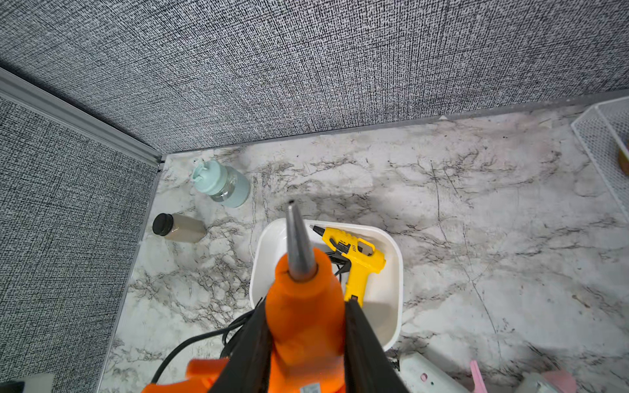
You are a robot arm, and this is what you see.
lens-to-orange hot melt glue gun @ (302, 299) distance: 7.3 centimetres
lens-to-pixel (88, 344) distance: 53.9 centimetres
the orange hot melt glue gun @ (302, 299) / pixel (88, 344) distance: 77.5 centimetres
